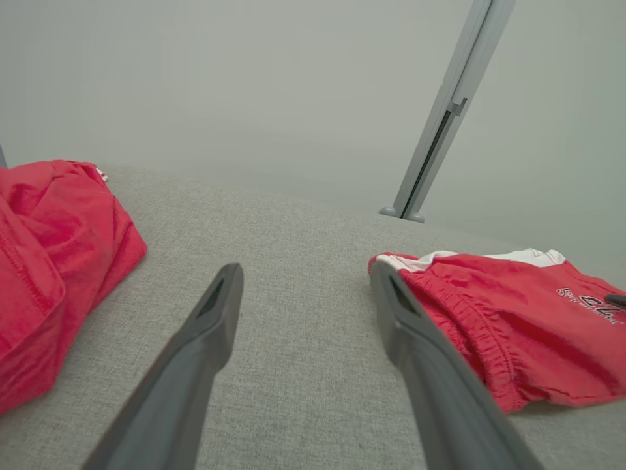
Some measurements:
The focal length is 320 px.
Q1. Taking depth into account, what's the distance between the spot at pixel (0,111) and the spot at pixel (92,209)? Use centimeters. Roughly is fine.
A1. approx. 75 cm

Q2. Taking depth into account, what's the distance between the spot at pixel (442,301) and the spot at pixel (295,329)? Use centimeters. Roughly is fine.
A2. approx. 10 cm

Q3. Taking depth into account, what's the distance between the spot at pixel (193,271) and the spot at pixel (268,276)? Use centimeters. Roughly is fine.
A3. approx. 6 cm

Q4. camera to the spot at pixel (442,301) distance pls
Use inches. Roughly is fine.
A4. approx. 8 in

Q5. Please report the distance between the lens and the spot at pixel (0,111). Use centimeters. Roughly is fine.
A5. approx. 68 cm

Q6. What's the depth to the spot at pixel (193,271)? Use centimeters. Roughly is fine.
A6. approx. 25 cm

